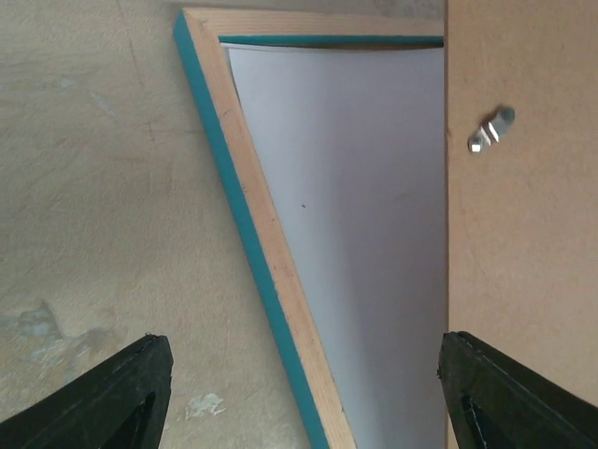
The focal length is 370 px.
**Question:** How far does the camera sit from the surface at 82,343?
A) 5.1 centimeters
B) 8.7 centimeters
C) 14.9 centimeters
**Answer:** C) 14.9 centimeters

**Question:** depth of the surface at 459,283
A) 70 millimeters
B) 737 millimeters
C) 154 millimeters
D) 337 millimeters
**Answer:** C) 154 millimeters

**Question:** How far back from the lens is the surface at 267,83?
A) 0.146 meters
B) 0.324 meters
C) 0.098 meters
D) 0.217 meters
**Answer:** D) 0.217 meters

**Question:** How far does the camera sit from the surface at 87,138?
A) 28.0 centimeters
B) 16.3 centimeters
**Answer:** B) 16.3 centimeters

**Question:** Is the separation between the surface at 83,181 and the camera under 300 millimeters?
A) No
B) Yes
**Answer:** B) Yes

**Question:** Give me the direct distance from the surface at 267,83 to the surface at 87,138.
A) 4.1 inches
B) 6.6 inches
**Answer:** A) 4.1 inches

